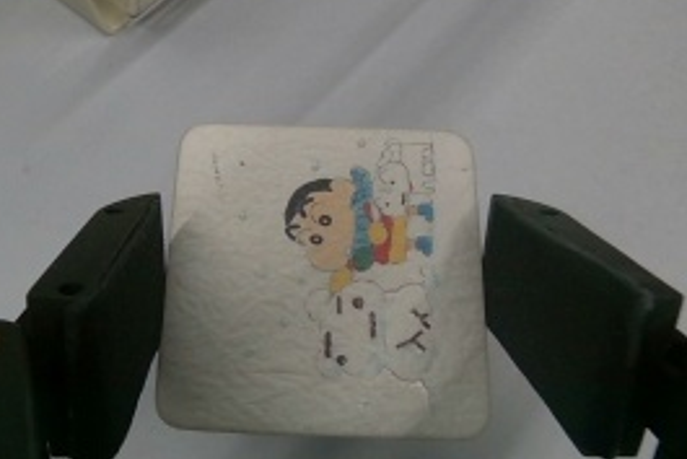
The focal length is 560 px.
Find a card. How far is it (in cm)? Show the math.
Location: (325, 273)
Opposite edges: (167, 276), (483, 286)
Size in the image = √((483 - 167)² + (286 - 276)²) = 316 px
Actual size ≈ 5.1 cm
Depth = focal length × actual size / size in the image = 560 × 5.1 / 316 = 9.0 cm
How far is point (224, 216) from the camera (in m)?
0.09
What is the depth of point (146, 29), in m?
0.20
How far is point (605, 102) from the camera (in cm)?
17.7
